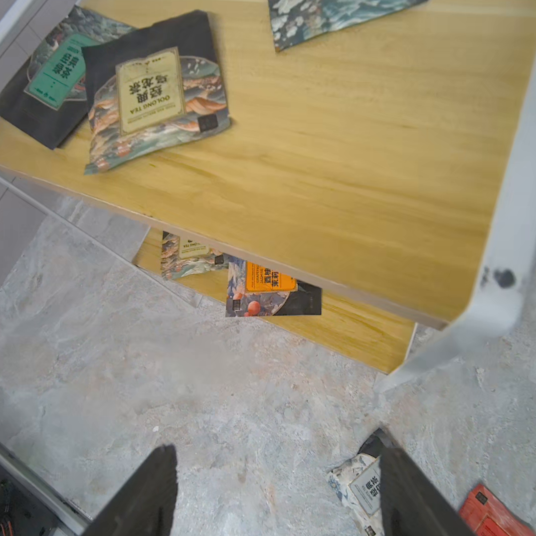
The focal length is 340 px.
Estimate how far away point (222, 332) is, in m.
0.494
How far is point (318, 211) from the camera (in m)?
0.139
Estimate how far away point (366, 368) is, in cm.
42.9
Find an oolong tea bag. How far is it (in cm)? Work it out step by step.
Location: (156, 85)
Endpoints: (88, 110), (219, 67)
Size in the image = √((219 - 88)² + (110 - 67)²) = 138 px
True size ≈ 7.8 cm
Distance = focal length × true size / size in the image = 340 × 7.8 / 138 = 19.2 cm
